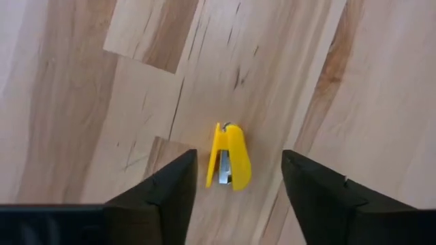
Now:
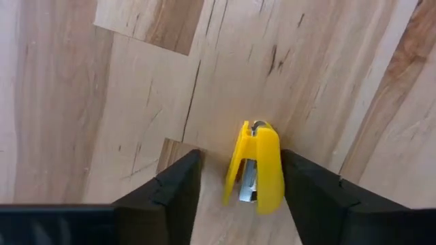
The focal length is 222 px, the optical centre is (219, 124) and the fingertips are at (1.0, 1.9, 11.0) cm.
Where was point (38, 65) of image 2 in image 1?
[57, 77]
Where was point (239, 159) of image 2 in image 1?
[215, 151]
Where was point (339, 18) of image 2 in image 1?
[282, 51]
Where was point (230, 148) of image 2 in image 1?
[207, 143]
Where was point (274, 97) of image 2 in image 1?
[238, 105]
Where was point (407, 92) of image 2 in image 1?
[331, 102]
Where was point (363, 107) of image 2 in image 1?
[302, 113]
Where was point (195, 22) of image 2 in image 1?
[180, 51]
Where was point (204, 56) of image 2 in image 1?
[187, 74]
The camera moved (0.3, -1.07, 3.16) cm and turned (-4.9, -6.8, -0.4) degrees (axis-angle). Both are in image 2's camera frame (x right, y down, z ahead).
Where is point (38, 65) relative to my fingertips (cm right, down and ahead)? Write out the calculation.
Same point in image 1: (57, 77)
Lens distortion: small
With the camera's turn undone = (57, 77) rotated by (4.9, 6.8, 0.4) degrees = (92, 60)
Parallax in x = 92 - 38 = 54 px
Pixels from centre = 92 - 219 = -127 px
Depth = (focal length · move right - pixels from centre · move ahead) / parallax = (222 · 0.3 - (-127) · 3.16) / 54 = (66.6 - (-401.32)) / 54 = 467.92 / 54 = 8.7 cm
Right of the camera = (x - centre x) · depth / focal length = (38 - 219) · 8.7 / 222 = -7.1 cm
Down from the camera = (y - centre y) · depth / focal length = (65 - 124) · 8.7 / 222 = -2.3 cm
From the fingertips = (right, down, depth) - fingertips = (-7.1, -2.3, 8.7) - (1.0, 1.9, 11.0) = (-8.1, -4.2, -2.3) cm
If I closed now, would that point be between the fingertips? no
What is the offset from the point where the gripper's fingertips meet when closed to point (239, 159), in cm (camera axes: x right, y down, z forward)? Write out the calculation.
Same point in image 1: (215, 151)
Lens distortion: small
With the camera's turn undone = (215, 151) rotated by (4.9, 6.8, 0.4) degrees = (241, 132)
Parallax in y = 132 - 159 = -27 px
Pixels from centre = 132 - 124 = 8 px
Depth = (focal length · move down - pixels from centre · move ahead) / parallax = (222 · (-1.07) - 8 · 3.16) / (-27) = (-237.54 - 25.28) / (-27) = -262.82 / (-27) = 9.7 cm
Right of the camera = (x - centre x) · depth / focal length = (239 - 219) · 9.7 / 222 = 0.9 cm
Down from the camera = (y - centre y) · depth / focal length = (159 - 124) · 9.7 / 222 = 1.5 cm
From the fingertips = (right, down, depth) - fingertips = (0.9, 1.5, 9.7) - (1.0, 1.9, 11.0) = (-0.1, -0.4, -1.3) cm
If I closed now, would that point be between the fingertips? yes
